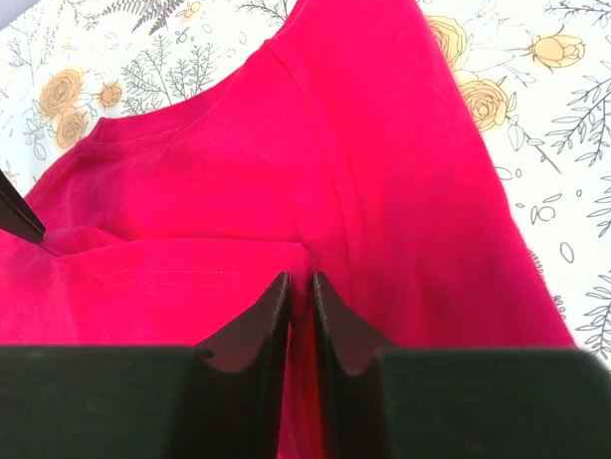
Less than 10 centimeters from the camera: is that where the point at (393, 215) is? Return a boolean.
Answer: False
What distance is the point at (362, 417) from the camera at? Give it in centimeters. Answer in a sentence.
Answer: The estimated depth of the point at (362, 417) from the camera is 4.9 centimeters.
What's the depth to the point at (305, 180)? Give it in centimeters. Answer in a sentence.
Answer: The distance between the lens and the point at (305, 180) is 18.5 centimeters.
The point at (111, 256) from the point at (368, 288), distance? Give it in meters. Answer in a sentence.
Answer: Going straight from the point at (111, 256) to the point at (368, 288) covers 0.139 meters.
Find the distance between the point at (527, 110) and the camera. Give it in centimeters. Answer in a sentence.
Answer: The estimated depth of the point at (527, 110) from the camera is 16.5 centimeters.
